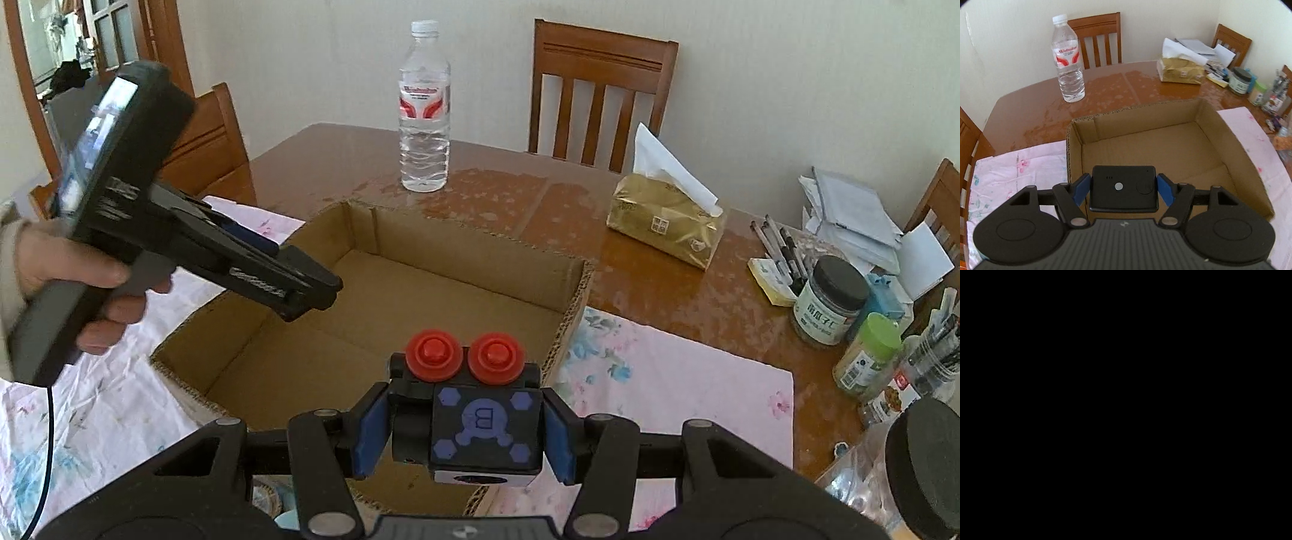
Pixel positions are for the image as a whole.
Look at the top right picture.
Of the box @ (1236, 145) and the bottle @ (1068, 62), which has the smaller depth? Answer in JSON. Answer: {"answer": "box"}
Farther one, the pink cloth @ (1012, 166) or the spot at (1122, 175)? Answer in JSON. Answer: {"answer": "pink cloth @ (1012, 166)"}
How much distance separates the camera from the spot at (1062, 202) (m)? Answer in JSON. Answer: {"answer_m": 0.07}
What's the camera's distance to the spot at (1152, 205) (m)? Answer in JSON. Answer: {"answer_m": 0.13}
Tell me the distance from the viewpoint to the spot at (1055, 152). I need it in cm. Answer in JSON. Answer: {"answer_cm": 27}
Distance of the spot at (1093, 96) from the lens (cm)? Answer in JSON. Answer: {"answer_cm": 38}
